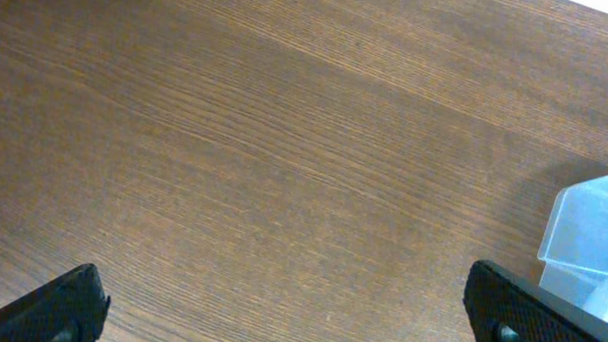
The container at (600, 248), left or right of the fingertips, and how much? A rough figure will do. It's 0.25 m to the right.
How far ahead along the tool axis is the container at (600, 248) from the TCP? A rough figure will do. About 0.17 m.
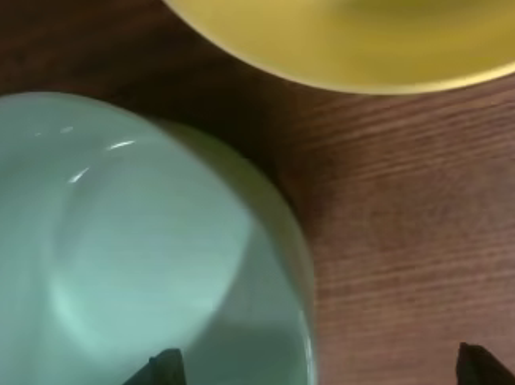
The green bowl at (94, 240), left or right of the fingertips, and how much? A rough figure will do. It's 0.07 m to the left.
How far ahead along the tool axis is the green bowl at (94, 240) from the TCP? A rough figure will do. About 0.07 m.
